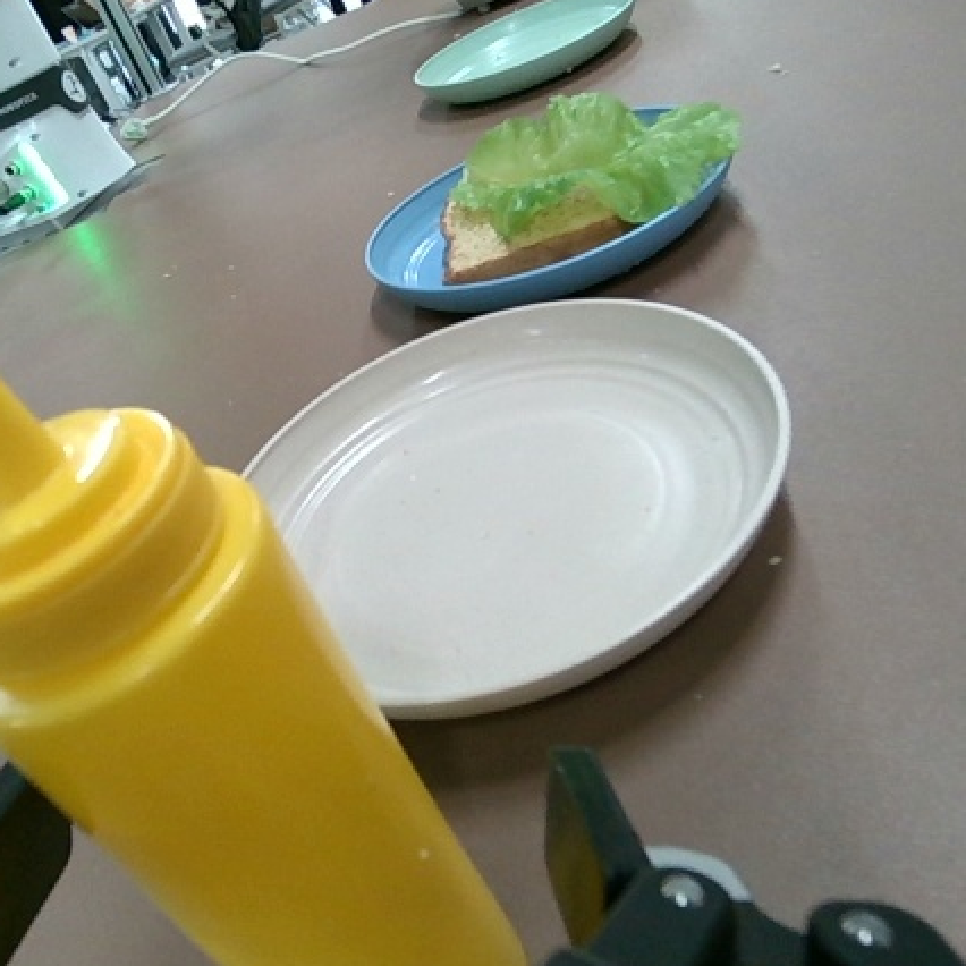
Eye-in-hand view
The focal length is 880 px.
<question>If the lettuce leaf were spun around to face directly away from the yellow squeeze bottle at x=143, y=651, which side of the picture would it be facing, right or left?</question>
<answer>right</answer>
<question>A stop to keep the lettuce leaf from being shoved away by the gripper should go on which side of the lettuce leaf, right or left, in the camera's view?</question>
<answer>right</answer>
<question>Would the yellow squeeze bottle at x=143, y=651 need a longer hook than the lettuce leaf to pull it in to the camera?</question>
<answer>no</answer>
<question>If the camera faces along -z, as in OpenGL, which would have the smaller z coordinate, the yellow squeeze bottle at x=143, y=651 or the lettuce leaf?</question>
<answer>the lettuce leaf</answer>
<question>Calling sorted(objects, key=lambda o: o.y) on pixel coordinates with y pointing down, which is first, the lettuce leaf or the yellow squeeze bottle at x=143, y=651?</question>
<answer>the lettuce leaf</answer>
